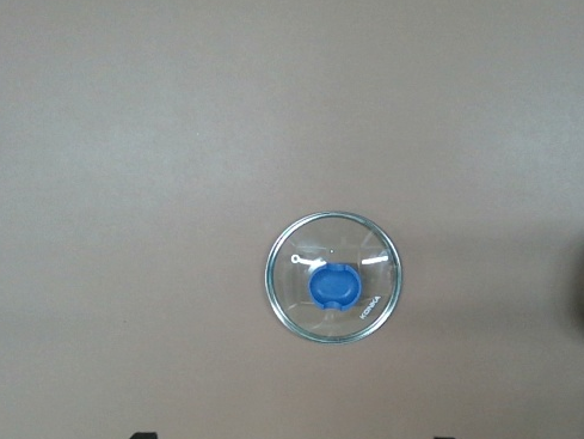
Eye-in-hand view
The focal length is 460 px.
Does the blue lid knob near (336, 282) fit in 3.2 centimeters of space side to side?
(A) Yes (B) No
(B)
